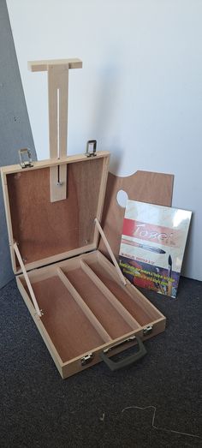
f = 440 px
(1) If I drew a straight line from the wooden divider at pixel [84, 307] to the colorful product label at pixel [153, 246], how long would it be?
Solution: 29 centimeters.
(2) Can I get the width of the colorful product label at pixel [153, 246]?
Solution: 20 centimeters.
(3) In this picture, how far from the camera is the wooden divider at pixel [84, 307]?
Solution: 124 centimeters.
